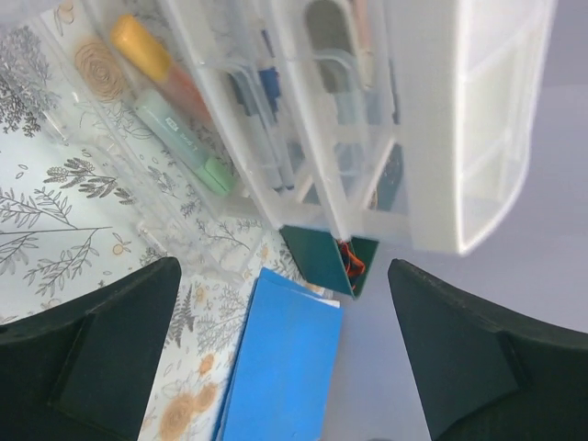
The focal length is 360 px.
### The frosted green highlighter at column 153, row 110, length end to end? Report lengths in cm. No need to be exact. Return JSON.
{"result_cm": 11}

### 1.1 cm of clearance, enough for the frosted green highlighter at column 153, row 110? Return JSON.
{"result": false}

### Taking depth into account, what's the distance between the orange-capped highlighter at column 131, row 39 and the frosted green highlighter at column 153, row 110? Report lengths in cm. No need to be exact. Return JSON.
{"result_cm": 5}

